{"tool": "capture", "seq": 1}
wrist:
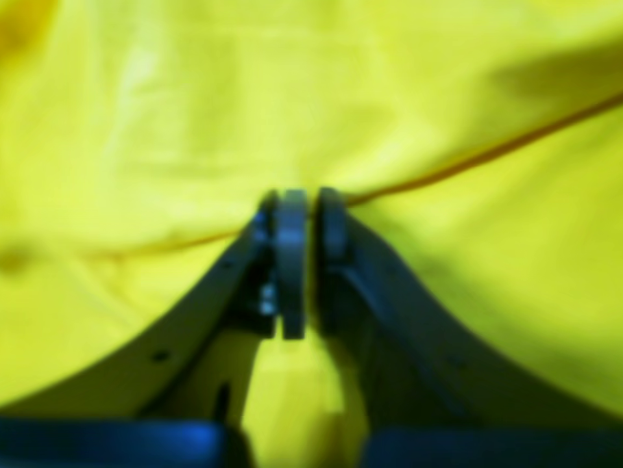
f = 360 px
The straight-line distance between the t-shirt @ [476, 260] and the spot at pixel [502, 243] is 1.0 centimetres.
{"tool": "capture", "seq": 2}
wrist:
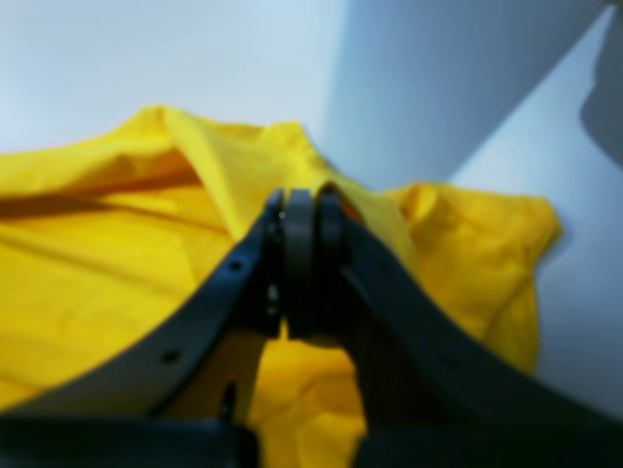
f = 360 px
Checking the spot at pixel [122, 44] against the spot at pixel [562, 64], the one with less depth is the spot at pixel [562, 64].
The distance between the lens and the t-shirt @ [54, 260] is 24.7 centimetres.
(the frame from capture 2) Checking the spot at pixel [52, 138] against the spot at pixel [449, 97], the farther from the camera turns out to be the spot at pixel [52, 138].
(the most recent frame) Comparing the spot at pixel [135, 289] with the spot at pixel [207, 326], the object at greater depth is the spot at pixel [135, 289].
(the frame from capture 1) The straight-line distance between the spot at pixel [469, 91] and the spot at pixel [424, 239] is 4.8 centimetres.
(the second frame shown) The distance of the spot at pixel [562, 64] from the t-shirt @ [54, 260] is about 37.4 centimetres.
